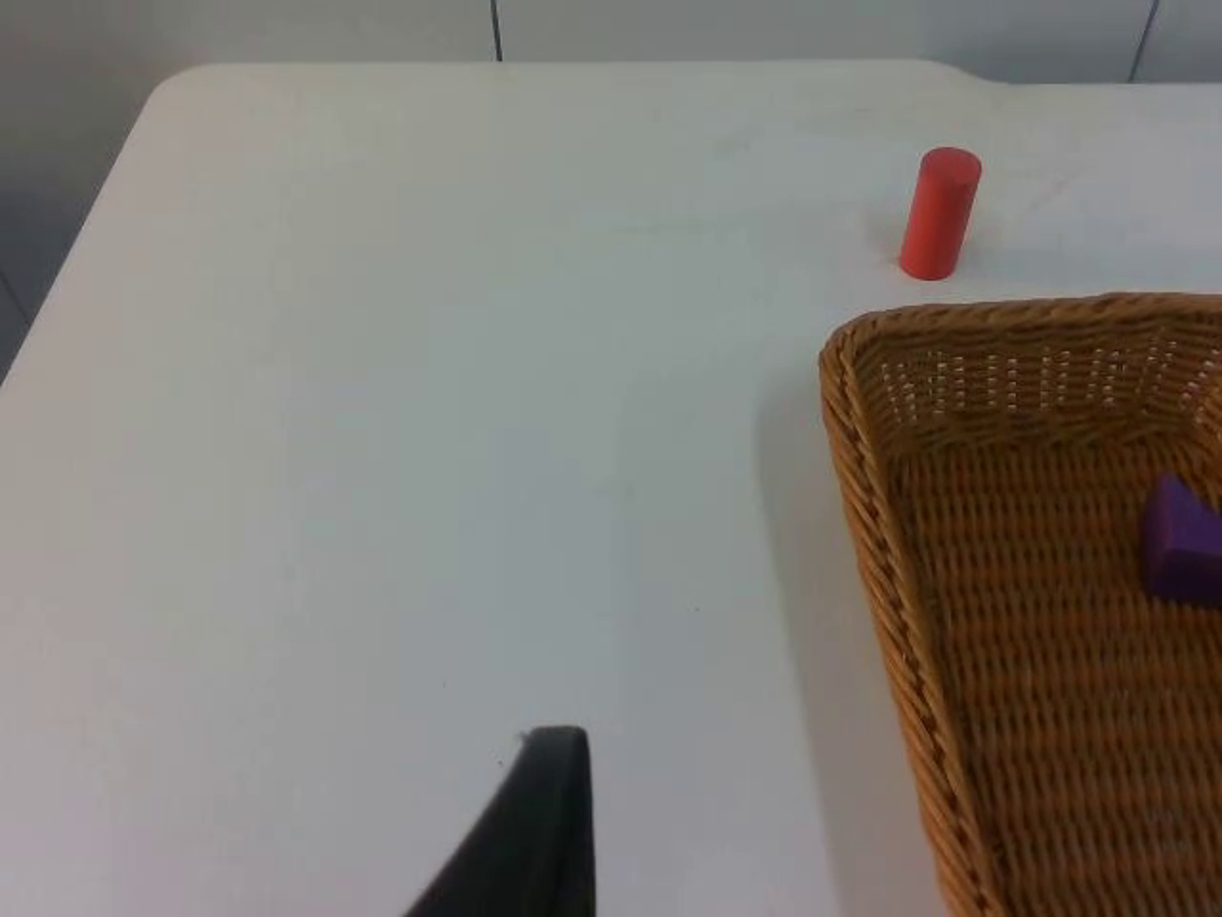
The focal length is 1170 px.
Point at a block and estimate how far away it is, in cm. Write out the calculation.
Location: (1184, 541)
Edges: (1180, 480), (1180, 602)
Size in pixels = 602 - 480 = 122 px
Actual size: about 4.8 cm
Distance = focal length * actual size / size in pixels = 1170 * 4.8 / 122 = 46.0 cm
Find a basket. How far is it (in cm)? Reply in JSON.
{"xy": [898, 554], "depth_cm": 41.8}
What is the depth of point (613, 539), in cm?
50.0
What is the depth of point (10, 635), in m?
0.470
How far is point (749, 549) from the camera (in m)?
0.496
